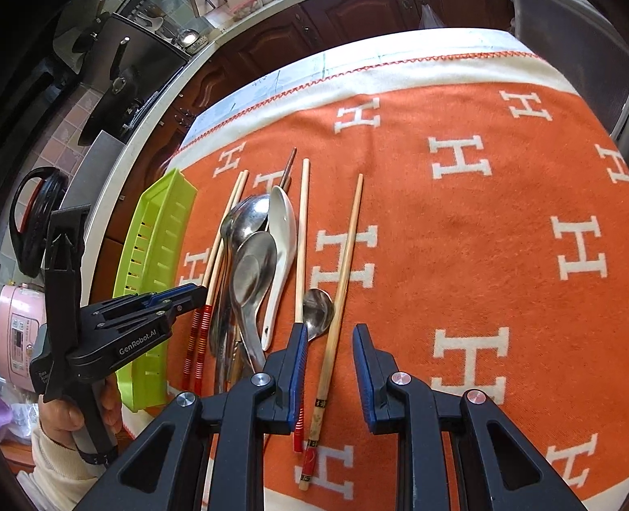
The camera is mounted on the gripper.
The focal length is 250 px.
Query: Can you tell if pixel 272,213 is more than 500 millimeters away from the camera?
Result: Nope
Query: Can you tell how far pixel 494,325 is from the camera? Answer in a sentence.
Result: The camera is 111 millimeters from pixel 494,325.
Query: How far is pixel 300,163 from me, looking through this camera? Answer in a sentence.
Result: I'd say 228 millimeters.
Query: Is pixel 168,361 farther from the camera than pixel 226,151, or is it the other way around? Answer in a sentence.
Result: That's pixel 226,151.
Query: In this picture, how far from the camera is pixel 336,353? Answer in a sentence.
Result: Pixel 336,353 sits about 150 millimeters away.
